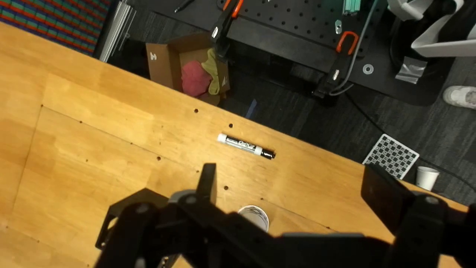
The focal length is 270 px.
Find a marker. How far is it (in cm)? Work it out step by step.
Pixel: (227, 140)
Endpoints: (218, 136), (274, 156)
Span in pixels = sqrt((274 - 218)^2 + (156 - 136)^2) = 59 px
Physical span: about 12.1 cm
Distance = focal length * physical span / span in pixels = 270 * 12.1 / 59 = 55.4 cm
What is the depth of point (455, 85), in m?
1.300
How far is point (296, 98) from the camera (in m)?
1.388
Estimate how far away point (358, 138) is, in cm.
136.2
